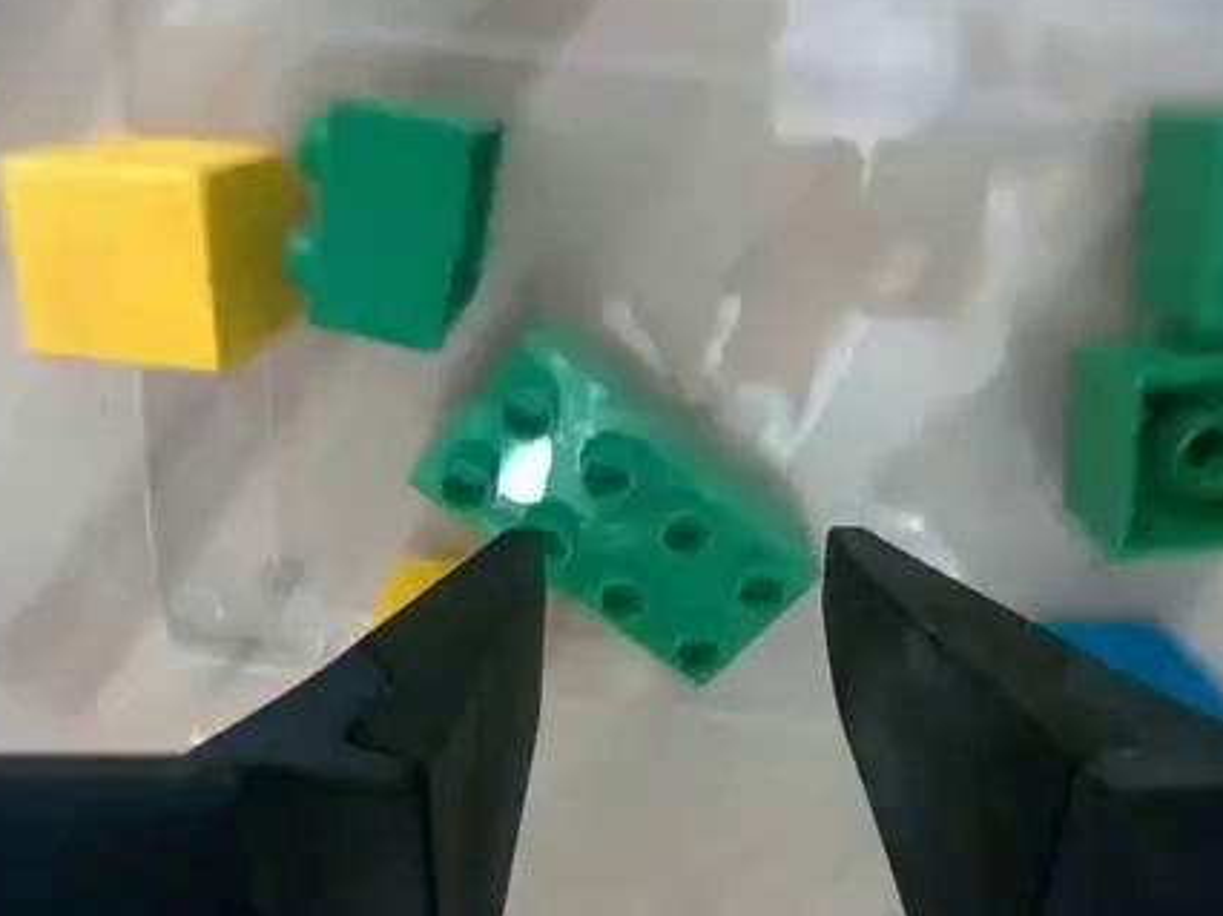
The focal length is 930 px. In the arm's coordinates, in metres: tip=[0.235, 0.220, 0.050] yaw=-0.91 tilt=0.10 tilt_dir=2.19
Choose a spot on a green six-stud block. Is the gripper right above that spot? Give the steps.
Green six-stud block: at (618, 509)
Going straight down, the gripper lands at: (697, 477)
Error right in the picture: about -0.011 m
Error up in the picture: about -0.005 m
Picture right, in the arm's axes = (cos(yaw), sin(yaw)) = (cos(-0.91), sin(-0.91)) = (0.614, -0.790)
Picture up, in the arm's axes = (-sin(yaw), cos(yaw)) = (0.790, 0.614)
Move = error right * picture right + error up * picture up = -0.011 * (0.614, -0.790) + (-0.005) * (0.790, 0.614) = (-0.011, 0.006) m
Target = tip + move = (0.235, 0.220) + (-0.011, 0.006) = (0.224, 0.226) m
Distance to move = sqrt((-0.011)^2 + 0.006^2) = 0.013 m
Lined up (within 0.02 m)? 0.013 < 0.02, so yes
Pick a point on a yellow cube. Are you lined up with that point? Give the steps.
Yellow cube: at (142, 251)
Going straight down, the gripper lands at: (697, 477)
Error right in the picture: about -0.075 m
Error up in the picture: about 0.034 m
Picture right, in the arm's axes = (cos(yaw), sin(yaw)) = (cos(-0.91), sin(-0.91)) = (0.614, -0.790)
Picture up, in the arm's axes = (-sin(yaw), cos(yaw)) = (0.790, 0.614)
Move = error right * picture right + error up * picture up = -0.075 * (0.614, -0.790) + 0.034 * (0.790, 0.614) = (-0.019, 0.080) m
Target = tip + move = (0.235, 0.220) + (-0.019, 0.080) = (0.216, 0.300) m
Distance to move = sqrt((-0.019)^2 + 0.080^2) = 0.082 m
Lined up (within 0.02 m)? 0.082 >= 0.02, so no
